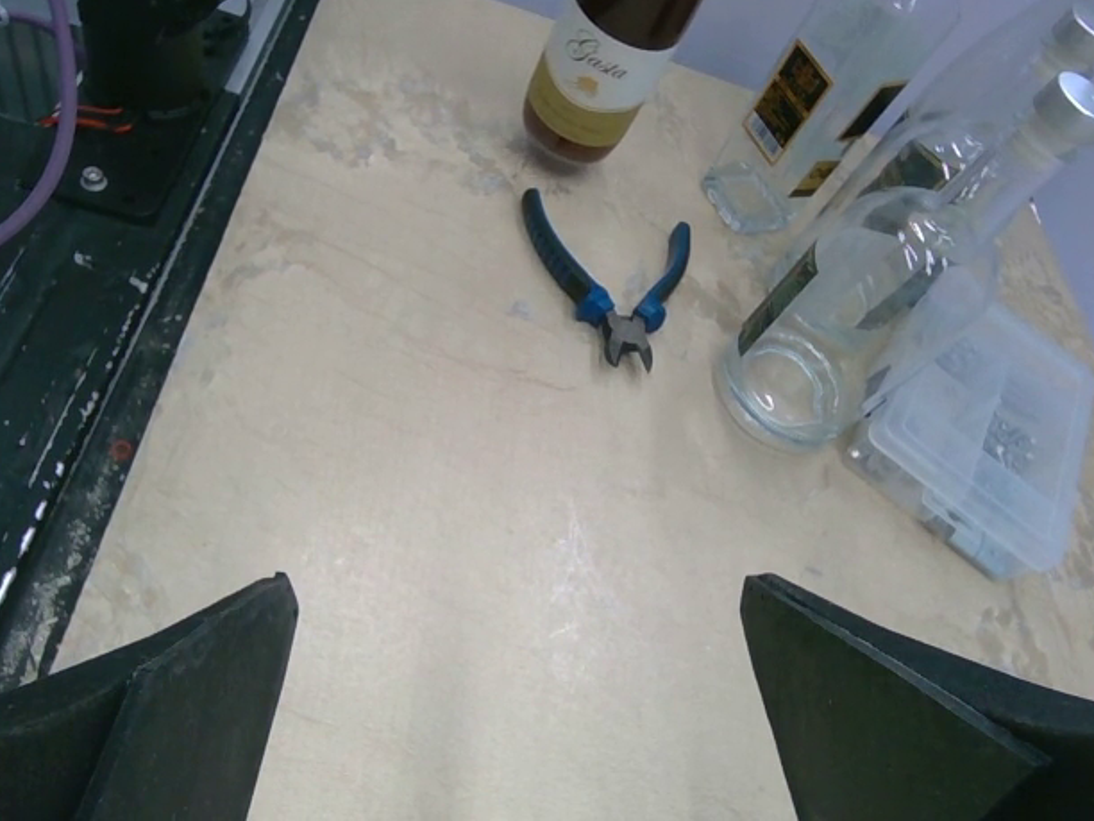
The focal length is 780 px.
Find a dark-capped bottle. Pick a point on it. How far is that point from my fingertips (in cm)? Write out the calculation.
Where the fingertips would meet: pixel (518, 592), depth ~ 14.6 cm
Dark-capped bottle: pixel (576, 61), depth ~ 47.6 cm
Forward = object depth - fingertip depth = 47.6 - 14.6 = 33.0 cm
Right of the fingertips ~ 3.1 cm
Down from the fingertips ~ -24.5 cm
Distance = sqrt(forward**2 + right**2 + down**2) = sqrt(33.0**2 + 3.1**2 + (-24.5)**2) = 41.2 cm
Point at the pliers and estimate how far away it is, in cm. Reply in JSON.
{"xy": [624, 330], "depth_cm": 48.2}
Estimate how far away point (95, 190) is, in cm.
42.3
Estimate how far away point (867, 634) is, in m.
0.10
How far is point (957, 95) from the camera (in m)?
0.52
